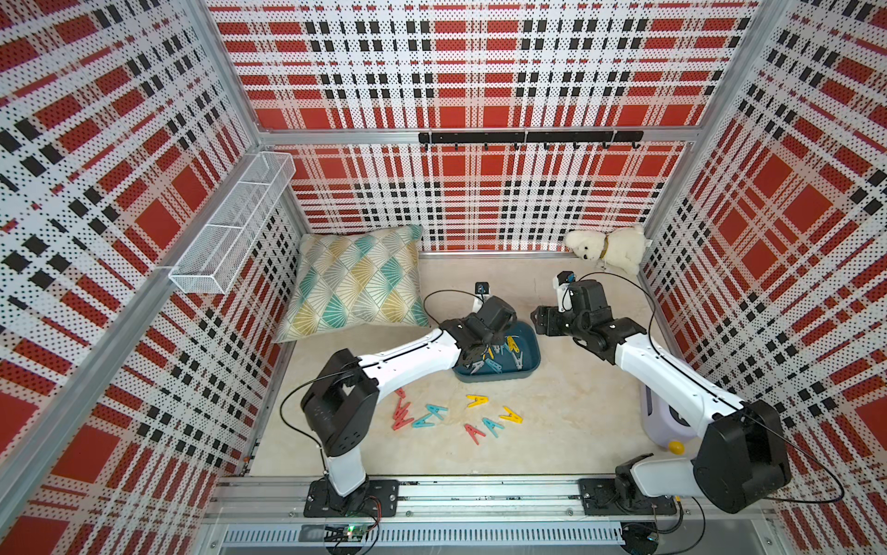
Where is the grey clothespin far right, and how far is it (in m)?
(519, 361), 0.954 m
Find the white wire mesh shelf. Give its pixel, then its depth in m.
(210, 263), 0.701 m
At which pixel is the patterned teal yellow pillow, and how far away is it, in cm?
(366, 279), 94.7 cm
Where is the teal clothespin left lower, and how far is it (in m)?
(418, 423), 0.850 m
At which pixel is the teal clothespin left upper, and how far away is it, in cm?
(436, 410), 88.0 cm
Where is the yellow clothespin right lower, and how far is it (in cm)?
(511, 415), 86.9 cm
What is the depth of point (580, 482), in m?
0.77
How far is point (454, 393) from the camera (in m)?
0.91
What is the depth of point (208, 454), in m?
0.75
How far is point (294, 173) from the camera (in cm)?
92.7
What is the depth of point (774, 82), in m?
0.73
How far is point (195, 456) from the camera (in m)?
0.71
